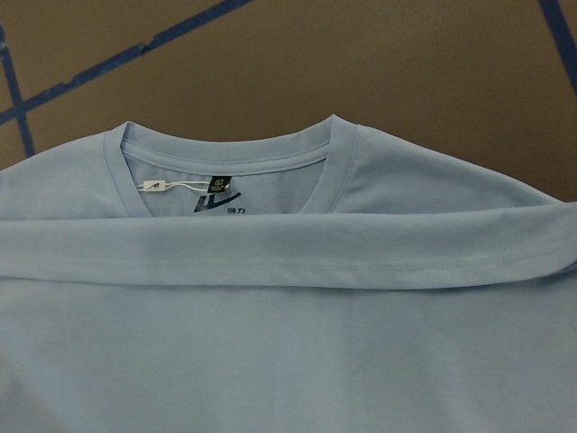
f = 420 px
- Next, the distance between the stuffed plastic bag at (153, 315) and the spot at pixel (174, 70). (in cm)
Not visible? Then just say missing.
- missing
- Does the black neck label lie beyond 16 cm of the camera? Not visible? Then just say missing.
- Yes.
- Which would the camera see as farther away: the spot at pixel (394, 224) or the spot at pixel (56, 326)?
- The spot at pixel (56, 326).
